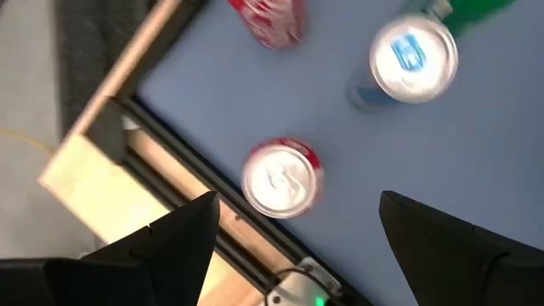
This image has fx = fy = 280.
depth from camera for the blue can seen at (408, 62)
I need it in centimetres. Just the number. 17.9
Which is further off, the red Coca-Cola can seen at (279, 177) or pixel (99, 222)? pixel (99, 222)
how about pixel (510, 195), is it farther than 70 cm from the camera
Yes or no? no
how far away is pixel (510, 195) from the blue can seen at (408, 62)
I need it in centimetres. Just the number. 23.4
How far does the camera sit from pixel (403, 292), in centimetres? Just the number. 32.1
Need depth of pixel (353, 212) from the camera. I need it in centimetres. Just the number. 32.2
